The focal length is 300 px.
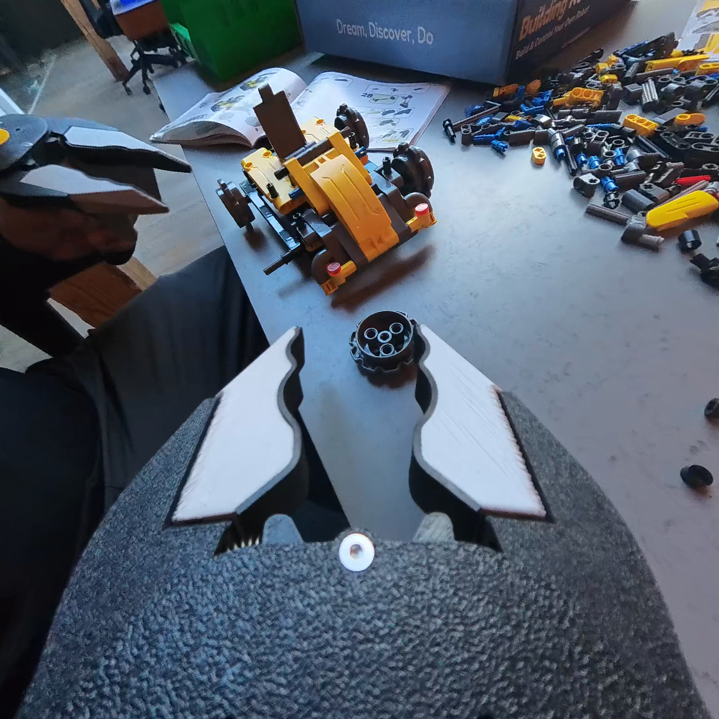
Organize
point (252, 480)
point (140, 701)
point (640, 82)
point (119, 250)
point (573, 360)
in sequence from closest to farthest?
point (140, 701)
point (252, 480)
point (573, 360)
point (640, 82)
point (119, 250)

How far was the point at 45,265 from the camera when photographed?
320mm

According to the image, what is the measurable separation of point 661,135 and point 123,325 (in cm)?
51.6

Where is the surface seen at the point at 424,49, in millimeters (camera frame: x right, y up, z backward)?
(65, 309, -301)

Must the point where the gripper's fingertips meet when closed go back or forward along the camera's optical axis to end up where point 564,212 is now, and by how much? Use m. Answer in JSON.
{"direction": "forward", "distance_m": 0.041}

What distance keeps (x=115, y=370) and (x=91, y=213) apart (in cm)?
15.6

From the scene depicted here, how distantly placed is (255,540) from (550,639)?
5.5cm

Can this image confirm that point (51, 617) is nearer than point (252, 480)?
No

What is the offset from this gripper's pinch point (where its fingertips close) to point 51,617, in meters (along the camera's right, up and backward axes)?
(-0.187, -0.171, -0.031)

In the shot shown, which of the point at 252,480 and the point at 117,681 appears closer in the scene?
the point at 117,681

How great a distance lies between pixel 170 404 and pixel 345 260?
0.239 m

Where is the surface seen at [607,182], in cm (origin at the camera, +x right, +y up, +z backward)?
(15.8, 11.3, -19.2)

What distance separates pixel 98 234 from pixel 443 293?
32.7cm

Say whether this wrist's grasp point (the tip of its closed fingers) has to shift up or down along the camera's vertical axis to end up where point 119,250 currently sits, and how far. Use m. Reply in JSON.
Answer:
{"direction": "up", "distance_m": 0.100}

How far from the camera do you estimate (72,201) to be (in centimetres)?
23.0

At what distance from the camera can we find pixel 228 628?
43mm

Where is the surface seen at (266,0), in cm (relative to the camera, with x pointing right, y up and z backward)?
(-13.1, 50.5, -42.4)

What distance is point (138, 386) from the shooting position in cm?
30.9

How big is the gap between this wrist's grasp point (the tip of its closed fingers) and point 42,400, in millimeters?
289

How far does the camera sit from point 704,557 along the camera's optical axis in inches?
4.03

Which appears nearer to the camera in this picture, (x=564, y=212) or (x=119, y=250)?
(x=564, y=212)

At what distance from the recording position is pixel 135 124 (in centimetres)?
257.1

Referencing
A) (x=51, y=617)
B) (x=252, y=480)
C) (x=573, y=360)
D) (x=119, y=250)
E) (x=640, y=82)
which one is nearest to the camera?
(x=252, y=480)

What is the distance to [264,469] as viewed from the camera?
0.230 ft

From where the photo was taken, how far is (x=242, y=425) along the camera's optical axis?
0.082 meters

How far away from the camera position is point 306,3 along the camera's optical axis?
370 mm

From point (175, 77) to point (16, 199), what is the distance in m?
0.491
